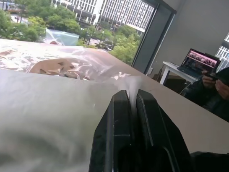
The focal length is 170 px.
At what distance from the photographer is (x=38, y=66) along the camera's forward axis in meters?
0.320

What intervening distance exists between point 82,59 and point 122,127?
0.405 metres

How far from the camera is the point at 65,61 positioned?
0.392 meters

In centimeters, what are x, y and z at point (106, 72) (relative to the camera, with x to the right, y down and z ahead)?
(-2.3, -3.6, 44.9)

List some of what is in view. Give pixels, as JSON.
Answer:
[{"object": "white side table", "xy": [173, 68]}]

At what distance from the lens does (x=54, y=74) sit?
1.050 feet

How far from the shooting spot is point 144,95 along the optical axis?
0.084 meters

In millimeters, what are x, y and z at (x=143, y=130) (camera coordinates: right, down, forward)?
(11, 17, 65)

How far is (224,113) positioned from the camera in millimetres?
855

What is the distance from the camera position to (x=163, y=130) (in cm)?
6.3

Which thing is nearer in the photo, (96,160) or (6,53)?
(96,160)

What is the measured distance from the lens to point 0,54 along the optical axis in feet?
1.135

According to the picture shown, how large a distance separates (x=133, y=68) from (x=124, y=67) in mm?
83

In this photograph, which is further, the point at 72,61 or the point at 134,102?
the point at 72,61

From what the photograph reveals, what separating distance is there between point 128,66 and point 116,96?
78.8 centimetres

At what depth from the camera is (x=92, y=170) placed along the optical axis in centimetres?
5.8

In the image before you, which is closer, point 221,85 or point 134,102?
point 134,102

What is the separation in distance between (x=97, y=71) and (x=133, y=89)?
1.135 feet
